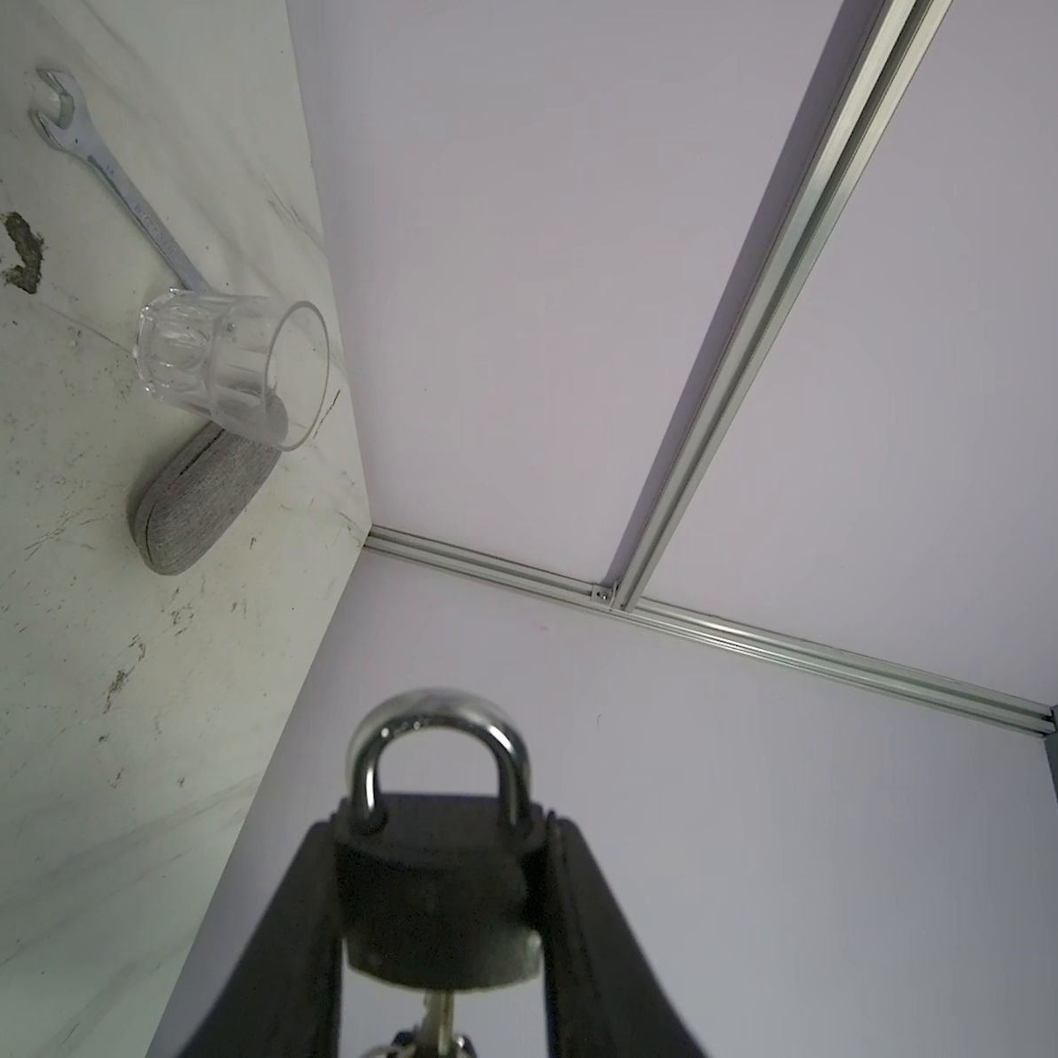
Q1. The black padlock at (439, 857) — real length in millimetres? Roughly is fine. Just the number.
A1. 45

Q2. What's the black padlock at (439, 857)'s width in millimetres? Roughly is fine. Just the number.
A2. 32

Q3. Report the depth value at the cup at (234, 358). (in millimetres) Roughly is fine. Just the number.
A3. 324

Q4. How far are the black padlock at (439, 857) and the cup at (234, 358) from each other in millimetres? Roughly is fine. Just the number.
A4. 292

